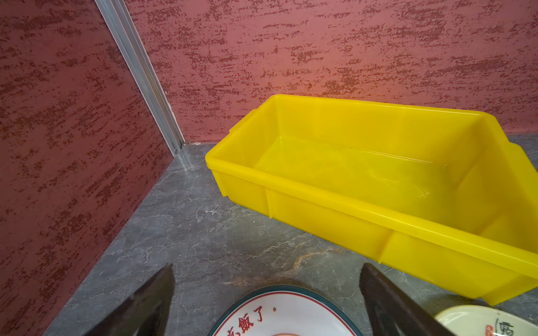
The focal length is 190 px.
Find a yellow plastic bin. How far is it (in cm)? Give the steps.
Pixel: (412, 183)
Edge pixels: (358, 253), (418, 107)
Apparent span = sqrt((418 - 358)^2 + (253 - 107)^2) = 158 px
Real span: about 24.1 cm
Depth = focal length * real span / apparent span = 190 * 24.1 / 158 = 29.0 cm
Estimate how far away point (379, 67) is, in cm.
37.1
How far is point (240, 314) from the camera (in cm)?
20.9
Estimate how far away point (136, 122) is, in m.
0.43
